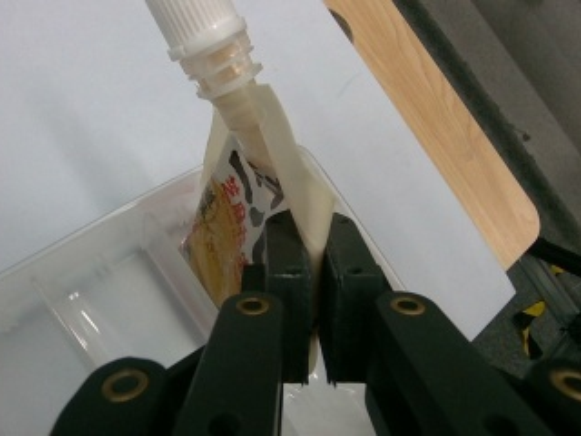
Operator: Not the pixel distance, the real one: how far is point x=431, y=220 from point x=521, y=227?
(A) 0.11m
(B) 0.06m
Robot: (A)
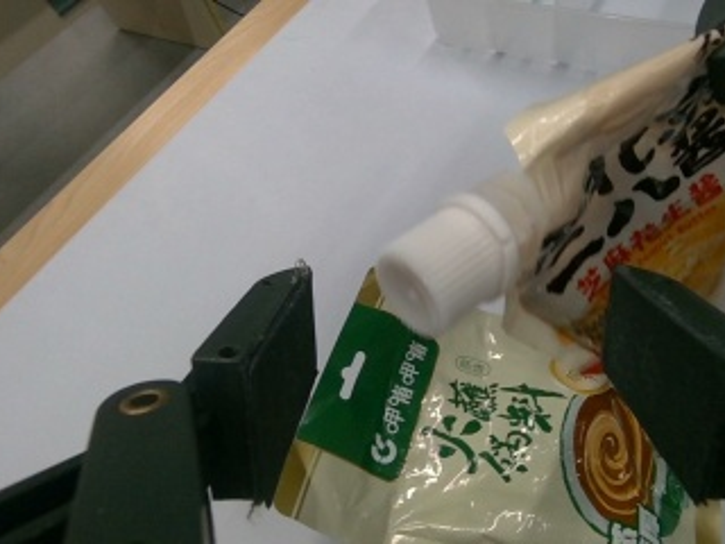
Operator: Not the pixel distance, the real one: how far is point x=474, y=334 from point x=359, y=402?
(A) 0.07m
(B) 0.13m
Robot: (A)
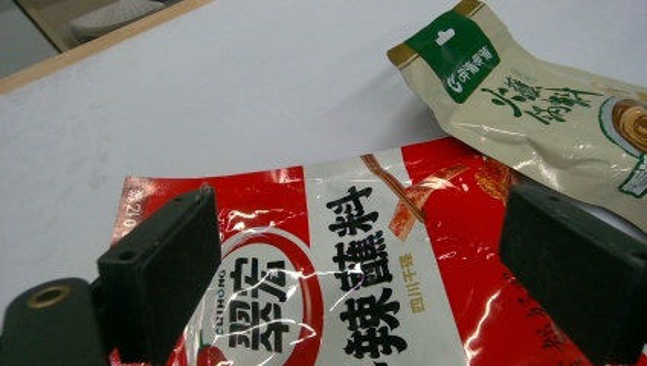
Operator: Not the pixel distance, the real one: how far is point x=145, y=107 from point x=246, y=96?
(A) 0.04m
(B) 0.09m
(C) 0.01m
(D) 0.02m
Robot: (B)
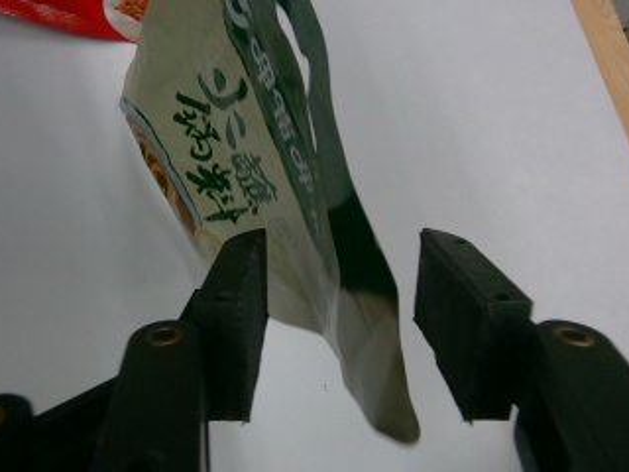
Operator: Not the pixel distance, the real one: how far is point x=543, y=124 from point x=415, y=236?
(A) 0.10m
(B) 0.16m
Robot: (B)
